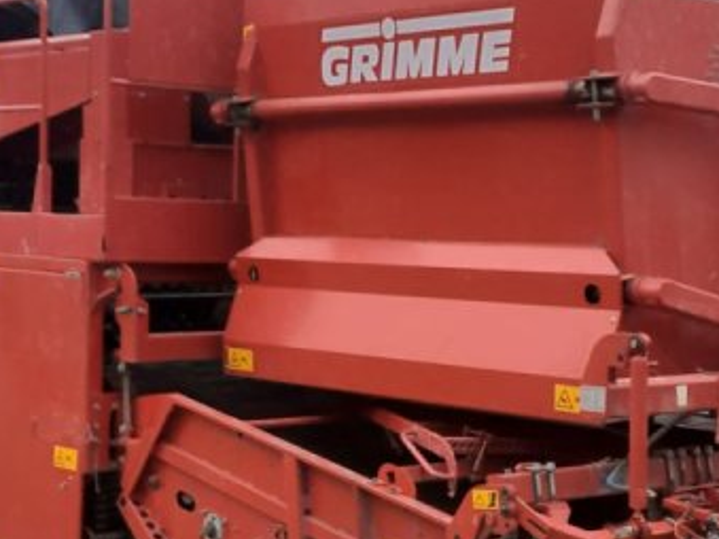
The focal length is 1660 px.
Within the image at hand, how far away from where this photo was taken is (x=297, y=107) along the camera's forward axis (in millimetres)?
5422

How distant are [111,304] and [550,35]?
195 cm

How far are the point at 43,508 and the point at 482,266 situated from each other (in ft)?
6.73

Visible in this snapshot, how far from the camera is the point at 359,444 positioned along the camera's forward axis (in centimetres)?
585

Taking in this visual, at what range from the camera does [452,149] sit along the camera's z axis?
5.00 metres

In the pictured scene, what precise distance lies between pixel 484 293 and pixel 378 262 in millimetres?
455

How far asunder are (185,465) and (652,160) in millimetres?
1921

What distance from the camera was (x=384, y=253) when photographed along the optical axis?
5201mm

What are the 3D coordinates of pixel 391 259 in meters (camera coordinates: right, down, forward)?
(0.10, -0.03, 5.16)

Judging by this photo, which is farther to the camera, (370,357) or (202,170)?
(202,170)

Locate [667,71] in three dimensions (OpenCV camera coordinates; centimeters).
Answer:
(84, -54, 460)

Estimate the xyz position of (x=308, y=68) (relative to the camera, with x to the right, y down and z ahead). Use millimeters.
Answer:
(-165, -648, 5430)

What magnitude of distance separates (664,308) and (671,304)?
4cm

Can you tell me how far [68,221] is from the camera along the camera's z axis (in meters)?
5.88

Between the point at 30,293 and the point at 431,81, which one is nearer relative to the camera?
the point at 431,81

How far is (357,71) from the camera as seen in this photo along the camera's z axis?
5.25m

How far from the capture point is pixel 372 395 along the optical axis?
5.25m

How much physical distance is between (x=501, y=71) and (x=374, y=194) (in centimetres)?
66

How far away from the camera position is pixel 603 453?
16.5ft

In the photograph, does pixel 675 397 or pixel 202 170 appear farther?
pixel 202 170

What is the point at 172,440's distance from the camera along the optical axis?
561 centimetres
